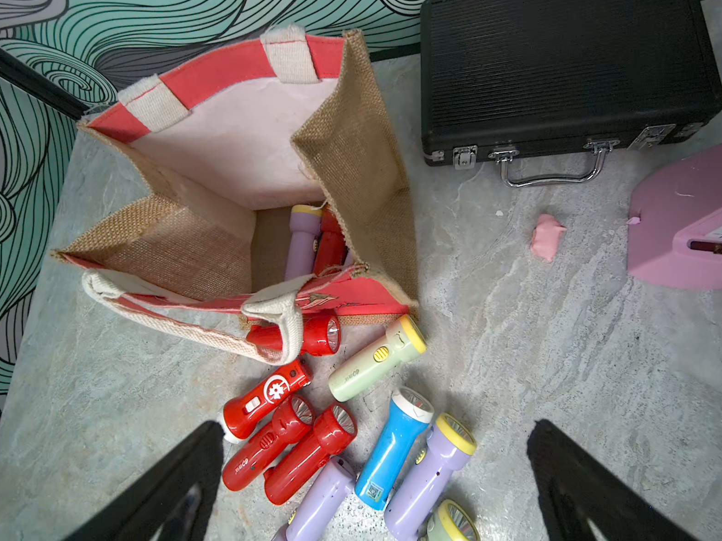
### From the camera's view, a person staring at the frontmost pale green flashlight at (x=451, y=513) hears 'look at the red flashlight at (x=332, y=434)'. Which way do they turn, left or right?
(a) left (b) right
a

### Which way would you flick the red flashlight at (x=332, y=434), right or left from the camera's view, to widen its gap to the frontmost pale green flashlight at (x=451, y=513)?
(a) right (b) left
b

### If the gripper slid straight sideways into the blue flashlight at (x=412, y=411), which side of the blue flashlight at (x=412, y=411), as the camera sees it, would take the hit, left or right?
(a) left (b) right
a

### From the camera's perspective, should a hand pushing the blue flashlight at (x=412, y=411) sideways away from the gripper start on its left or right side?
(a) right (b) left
b

